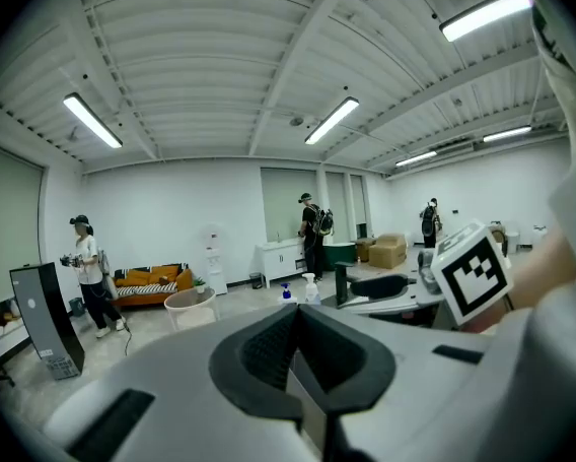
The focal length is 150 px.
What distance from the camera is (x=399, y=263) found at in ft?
10.252

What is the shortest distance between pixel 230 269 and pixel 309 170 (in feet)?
10.748

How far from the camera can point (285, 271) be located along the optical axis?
3.136 metres

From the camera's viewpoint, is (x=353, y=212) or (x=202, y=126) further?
(x=353, y=212)

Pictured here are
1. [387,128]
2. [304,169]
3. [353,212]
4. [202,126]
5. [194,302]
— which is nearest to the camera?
[194,302]

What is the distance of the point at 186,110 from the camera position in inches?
66.48

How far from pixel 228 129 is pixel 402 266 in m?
4.659

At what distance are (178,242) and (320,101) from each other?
3.678 meters

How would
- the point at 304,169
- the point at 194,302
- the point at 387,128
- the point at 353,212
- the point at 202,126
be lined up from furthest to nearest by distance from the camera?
the point at 353,212 > the point at 304,169 > the point at 387,128 > the point at 202,126 > the point at 194,302

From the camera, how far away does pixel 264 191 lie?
142.54 inches

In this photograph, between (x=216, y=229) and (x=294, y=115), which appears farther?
(x=216, y=229)

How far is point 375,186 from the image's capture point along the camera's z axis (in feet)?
16.819

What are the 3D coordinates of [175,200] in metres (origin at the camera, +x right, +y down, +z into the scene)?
(-2.350, -0.626, 2.808)

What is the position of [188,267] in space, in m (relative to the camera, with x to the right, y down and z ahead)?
(-2.103, 0.768, 2.897)

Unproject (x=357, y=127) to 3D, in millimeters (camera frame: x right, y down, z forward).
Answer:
(1417, -2158, 2624)

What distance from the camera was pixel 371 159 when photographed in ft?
14.423

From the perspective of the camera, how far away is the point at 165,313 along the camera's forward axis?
203.6 centimetres

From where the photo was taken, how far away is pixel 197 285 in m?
1.742

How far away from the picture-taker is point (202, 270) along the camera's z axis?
118.82 inches

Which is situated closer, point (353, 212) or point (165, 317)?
point (165, 317)

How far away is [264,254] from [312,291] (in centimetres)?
240.3

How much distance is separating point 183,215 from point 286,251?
229.2cm

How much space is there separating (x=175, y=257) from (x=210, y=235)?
973 millimetres
